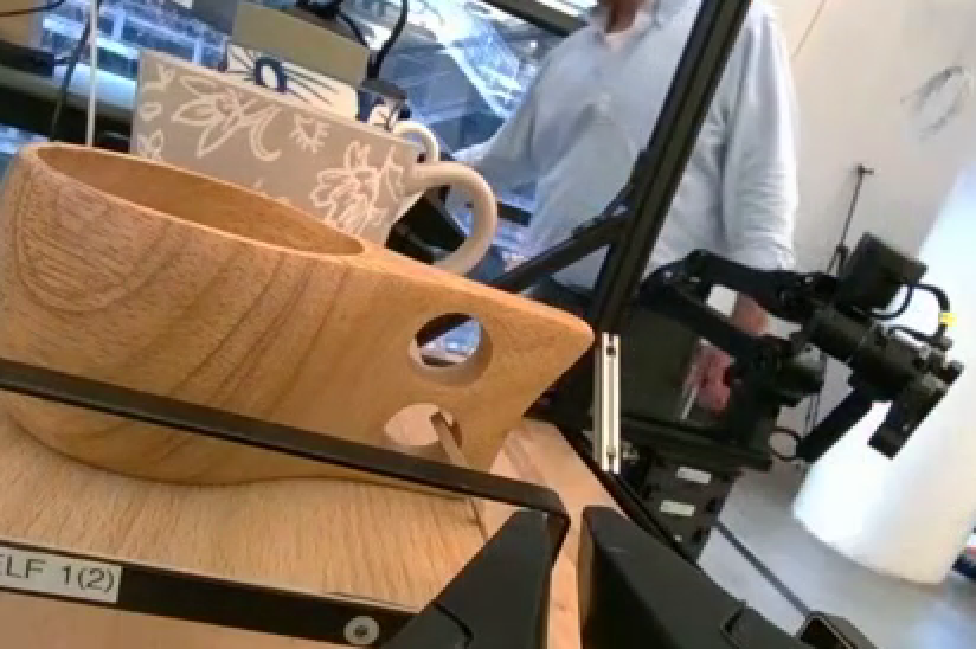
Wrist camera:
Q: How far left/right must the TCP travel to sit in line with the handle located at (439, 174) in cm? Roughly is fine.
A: Left by 3 cm.
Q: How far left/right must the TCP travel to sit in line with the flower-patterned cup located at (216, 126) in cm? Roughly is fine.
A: Left by 10 cm.
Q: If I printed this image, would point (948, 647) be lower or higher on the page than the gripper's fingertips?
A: Lower.
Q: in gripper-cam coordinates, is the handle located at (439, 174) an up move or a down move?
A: Up.
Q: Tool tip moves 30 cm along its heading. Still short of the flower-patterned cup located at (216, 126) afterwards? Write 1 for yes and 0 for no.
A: 0
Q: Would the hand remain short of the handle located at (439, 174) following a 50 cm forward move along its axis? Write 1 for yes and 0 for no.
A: 0
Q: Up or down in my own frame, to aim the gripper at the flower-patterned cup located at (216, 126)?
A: Up.
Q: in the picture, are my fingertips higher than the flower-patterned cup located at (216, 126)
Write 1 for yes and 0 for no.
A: 0.
